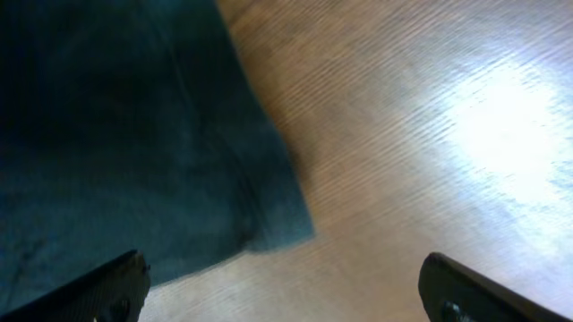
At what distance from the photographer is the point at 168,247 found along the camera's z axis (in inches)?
6.12

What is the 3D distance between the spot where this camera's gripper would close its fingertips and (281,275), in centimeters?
7.5

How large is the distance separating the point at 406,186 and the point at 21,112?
0.575 ft

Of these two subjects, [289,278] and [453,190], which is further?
[289,278]

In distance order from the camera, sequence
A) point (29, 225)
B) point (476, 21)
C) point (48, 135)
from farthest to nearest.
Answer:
1. point (29, 225)
2. point (48, 135)
3. point (476, 21)

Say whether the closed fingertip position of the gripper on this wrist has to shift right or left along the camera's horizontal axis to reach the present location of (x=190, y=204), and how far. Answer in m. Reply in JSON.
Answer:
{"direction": "left", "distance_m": 0.046}

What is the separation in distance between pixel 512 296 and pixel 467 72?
86 millimetres

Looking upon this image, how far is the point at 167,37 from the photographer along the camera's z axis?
11.1 centimetres

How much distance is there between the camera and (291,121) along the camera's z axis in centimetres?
12.5

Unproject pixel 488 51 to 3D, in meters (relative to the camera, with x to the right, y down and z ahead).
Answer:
(0.080, -0.042, 0.112)

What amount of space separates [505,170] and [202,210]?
145 mm

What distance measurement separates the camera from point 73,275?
0.17 m

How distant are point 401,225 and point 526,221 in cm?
6.3

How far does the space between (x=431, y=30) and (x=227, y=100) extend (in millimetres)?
84

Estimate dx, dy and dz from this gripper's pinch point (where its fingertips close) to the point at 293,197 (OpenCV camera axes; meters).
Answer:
(0.005, -0.017, 0.046)

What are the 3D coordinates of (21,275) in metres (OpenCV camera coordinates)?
(-0.151, 0.066, 0.166)

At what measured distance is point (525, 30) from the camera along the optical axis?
0.357 feet

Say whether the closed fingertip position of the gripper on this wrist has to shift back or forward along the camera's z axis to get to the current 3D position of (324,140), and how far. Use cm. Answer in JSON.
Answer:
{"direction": "forward", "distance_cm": 3.4}

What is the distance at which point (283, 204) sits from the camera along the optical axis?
5.62 inches

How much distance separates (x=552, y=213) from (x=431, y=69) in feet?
0.33

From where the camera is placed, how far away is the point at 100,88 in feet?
0.39

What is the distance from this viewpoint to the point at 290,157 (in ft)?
0.43

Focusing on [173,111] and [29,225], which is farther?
[29,225]

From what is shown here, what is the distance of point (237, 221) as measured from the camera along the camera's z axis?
0.15 m

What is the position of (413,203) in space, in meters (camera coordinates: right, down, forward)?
(0.063, 0.021, 0.142)

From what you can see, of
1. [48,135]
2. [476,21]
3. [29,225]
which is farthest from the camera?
[29,225]
